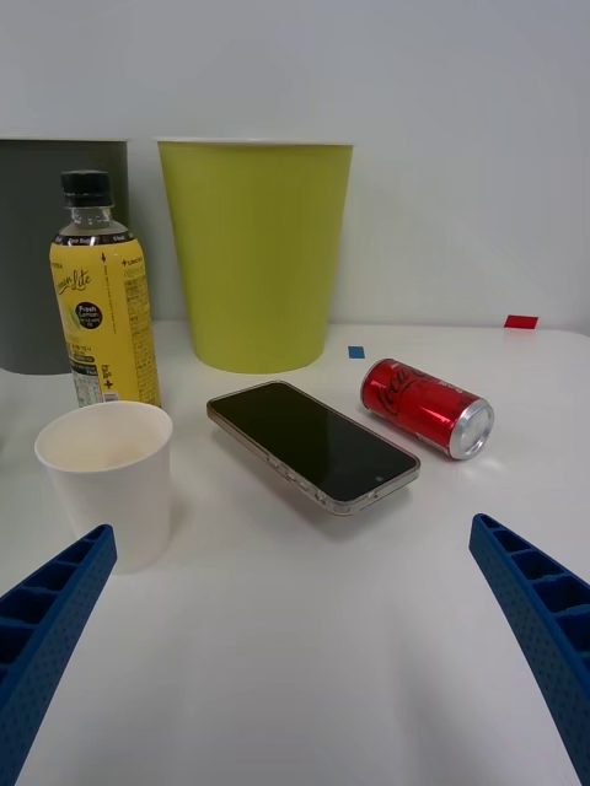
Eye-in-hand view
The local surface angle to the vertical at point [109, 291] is 0 degrees.
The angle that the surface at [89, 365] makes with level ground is 90 degrees.
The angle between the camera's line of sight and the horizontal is 27 degrees.
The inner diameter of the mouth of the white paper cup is 6.3 centimetres.
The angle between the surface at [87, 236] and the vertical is 53 degrees.
